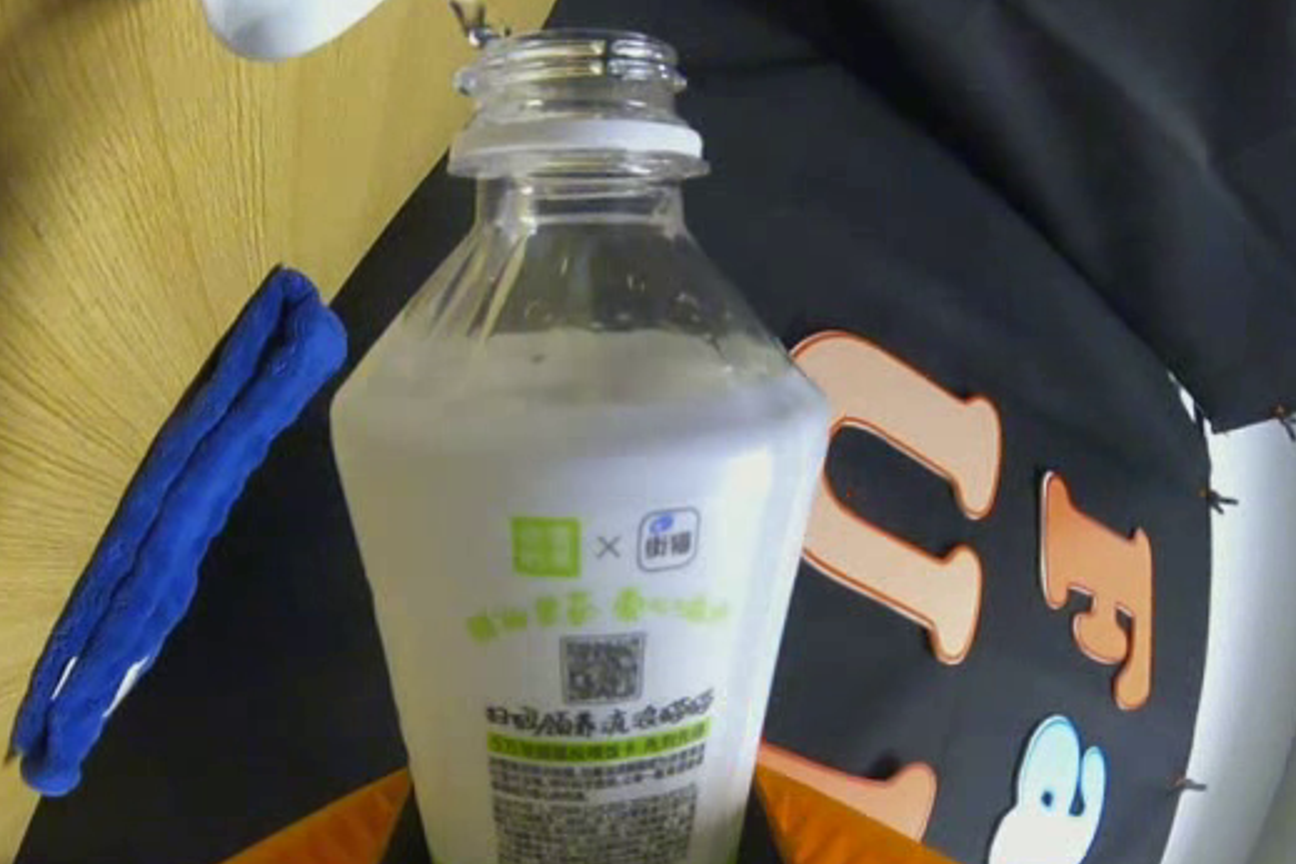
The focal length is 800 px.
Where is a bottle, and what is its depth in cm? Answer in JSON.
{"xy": [583, 425], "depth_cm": 7.4}
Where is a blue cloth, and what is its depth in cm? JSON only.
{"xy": [283, 350], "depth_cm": 42.2}
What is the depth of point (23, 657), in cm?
30.7
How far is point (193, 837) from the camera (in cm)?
44.8
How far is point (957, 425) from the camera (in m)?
0.775
